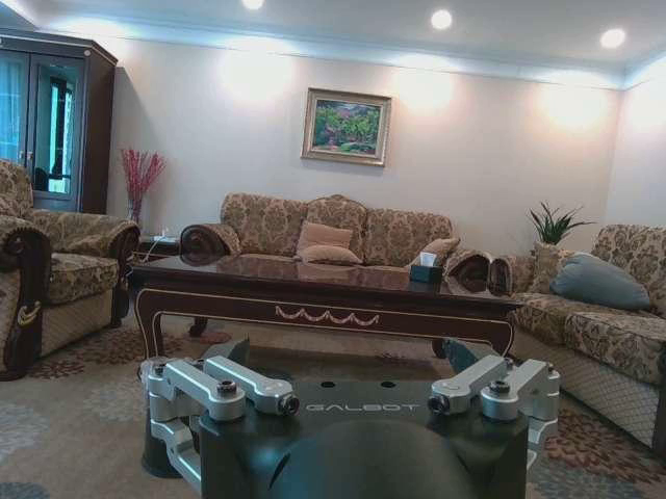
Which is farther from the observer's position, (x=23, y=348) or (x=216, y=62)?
(x=216, y=62)

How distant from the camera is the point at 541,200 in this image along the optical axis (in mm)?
3945

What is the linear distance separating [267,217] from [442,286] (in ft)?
6.427

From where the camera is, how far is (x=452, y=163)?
3.909m

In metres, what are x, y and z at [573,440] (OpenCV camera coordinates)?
(0.992, 0.758, 1.627)

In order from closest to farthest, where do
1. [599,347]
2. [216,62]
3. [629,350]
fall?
[629,350] < [599,347] < [216,62]

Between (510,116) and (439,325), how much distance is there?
9.601 ft

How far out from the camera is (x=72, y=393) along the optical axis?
161.4 centimetres

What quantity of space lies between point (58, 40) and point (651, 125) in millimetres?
5081

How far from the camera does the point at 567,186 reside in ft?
12.933

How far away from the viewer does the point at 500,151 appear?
3.911 metres

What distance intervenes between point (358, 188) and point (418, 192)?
58.2 cm

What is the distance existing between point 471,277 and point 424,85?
77.36 inches

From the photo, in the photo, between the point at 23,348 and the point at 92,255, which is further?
the point at 92,255

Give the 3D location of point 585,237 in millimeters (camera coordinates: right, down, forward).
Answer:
(2514, -147, 3944)

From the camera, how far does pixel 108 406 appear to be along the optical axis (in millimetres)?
1538

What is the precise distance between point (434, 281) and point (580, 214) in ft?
8.822

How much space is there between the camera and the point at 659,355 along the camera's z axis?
150.1cm

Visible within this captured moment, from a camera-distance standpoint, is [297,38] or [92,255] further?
[297,38]

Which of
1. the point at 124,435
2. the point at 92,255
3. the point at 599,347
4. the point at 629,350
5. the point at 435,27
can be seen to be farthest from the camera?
the point at 435,27

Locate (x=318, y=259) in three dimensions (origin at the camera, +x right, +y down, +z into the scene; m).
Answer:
(-0.063, 0.050, 2.972)

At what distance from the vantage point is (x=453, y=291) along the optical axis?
188.7cm

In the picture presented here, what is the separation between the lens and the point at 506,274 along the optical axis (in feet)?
9.060
